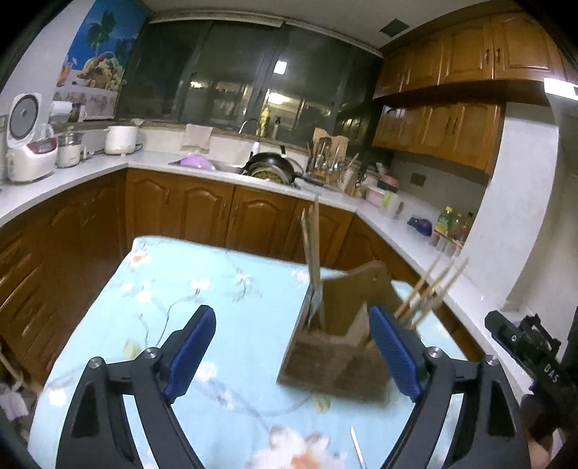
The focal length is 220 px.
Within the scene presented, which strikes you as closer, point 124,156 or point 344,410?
point 344,410

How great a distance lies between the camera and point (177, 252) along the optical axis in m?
0.432

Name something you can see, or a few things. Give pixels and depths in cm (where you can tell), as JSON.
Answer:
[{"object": "brown wooden utensil holder", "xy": [336, 346], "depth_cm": 18.7}, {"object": "utensil rack", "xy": [328, 154], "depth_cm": 153.3}, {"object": "rice cooker", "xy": [30, 152]}, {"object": "black pan", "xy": [271, 160], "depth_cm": 124.4}, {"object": "light blue flowered tablecloth", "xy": [202, 289], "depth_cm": 36.2}]

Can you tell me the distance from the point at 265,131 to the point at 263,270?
149.5cm

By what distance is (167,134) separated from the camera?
1.417 meters

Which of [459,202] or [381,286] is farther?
[459,202]

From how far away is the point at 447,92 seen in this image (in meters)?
0.821

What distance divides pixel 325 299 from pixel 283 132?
1818 millimetres

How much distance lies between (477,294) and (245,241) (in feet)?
3.834

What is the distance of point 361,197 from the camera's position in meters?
1.742

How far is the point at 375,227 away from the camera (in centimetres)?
106.0

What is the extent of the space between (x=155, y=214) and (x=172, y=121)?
90.3 centimetres

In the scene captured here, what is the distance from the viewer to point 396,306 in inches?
8.60

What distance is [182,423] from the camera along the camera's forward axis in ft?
0.506

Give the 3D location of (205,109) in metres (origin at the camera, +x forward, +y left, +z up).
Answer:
(1.548, 0.704, 1.138)

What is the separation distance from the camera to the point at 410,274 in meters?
0.744

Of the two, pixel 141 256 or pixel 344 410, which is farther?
pixel 141 256

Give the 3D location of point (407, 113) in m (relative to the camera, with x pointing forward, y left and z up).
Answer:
(1.327, -0.894, 1.005)
